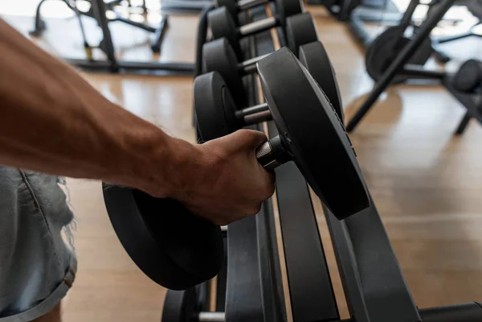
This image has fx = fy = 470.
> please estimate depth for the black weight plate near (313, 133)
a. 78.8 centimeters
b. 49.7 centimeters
b.
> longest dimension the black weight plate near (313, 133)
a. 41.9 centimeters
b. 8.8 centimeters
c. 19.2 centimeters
c.
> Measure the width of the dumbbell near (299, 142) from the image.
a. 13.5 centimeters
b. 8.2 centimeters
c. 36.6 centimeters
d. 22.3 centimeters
d.
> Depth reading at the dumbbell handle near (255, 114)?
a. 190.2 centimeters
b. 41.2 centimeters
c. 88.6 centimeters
c.
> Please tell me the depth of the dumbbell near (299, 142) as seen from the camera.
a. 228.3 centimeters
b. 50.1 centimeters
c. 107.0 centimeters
b.
